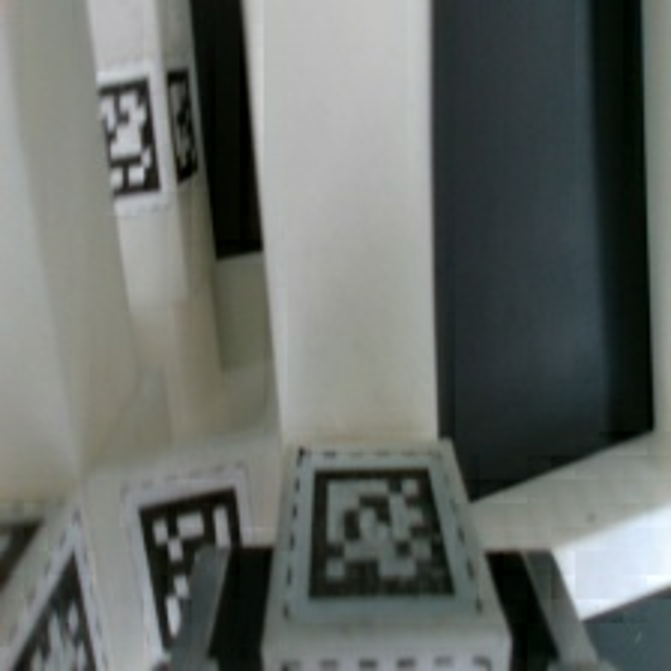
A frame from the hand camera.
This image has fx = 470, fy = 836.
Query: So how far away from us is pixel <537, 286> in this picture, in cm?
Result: Looks like 18.7cm.
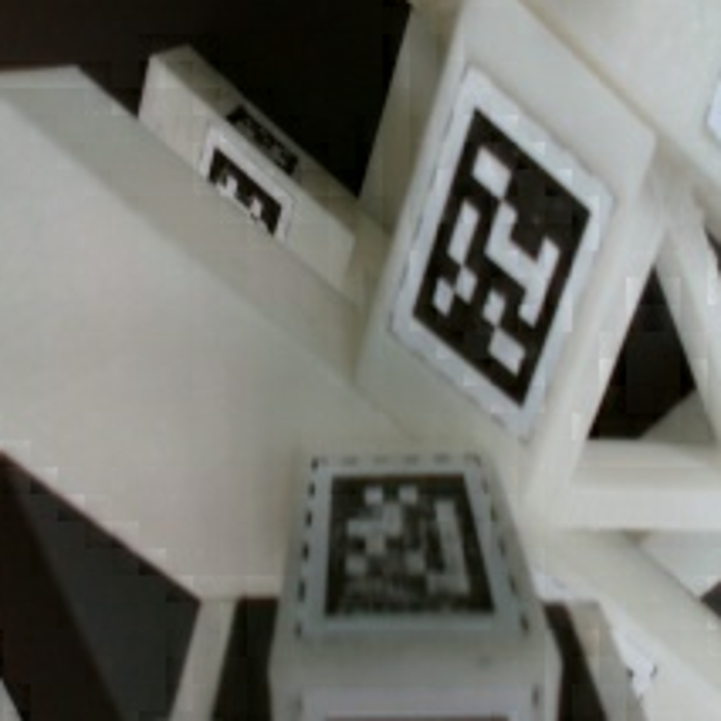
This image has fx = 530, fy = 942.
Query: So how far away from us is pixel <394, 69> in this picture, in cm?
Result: Looks like 16.8cm.
